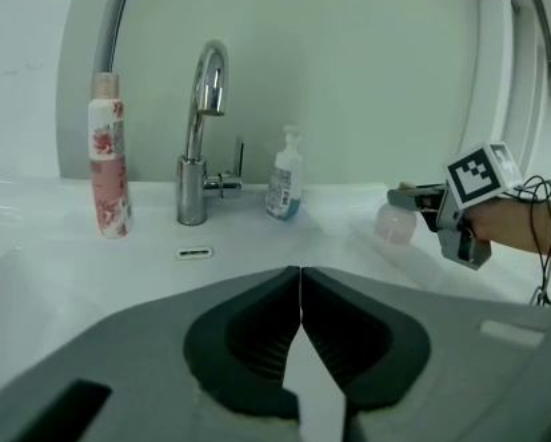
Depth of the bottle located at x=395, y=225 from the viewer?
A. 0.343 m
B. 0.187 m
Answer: A
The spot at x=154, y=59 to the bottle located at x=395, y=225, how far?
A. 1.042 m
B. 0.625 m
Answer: B
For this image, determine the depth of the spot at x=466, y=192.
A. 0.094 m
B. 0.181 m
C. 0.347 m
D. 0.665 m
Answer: B
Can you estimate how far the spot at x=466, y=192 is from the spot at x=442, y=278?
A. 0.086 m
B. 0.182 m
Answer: B
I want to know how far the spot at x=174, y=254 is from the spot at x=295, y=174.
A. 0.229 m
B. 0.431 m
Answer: A
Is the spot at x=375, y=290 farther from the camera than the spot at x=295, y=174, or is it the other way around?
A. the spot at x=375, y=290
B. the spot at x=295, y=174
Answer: B
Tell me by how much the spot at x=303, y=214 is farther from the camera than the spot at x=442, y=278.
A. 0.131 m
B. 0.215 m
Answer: A
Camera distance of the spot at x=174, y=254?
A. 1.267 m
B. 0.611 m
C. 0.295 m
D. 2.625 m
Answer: C
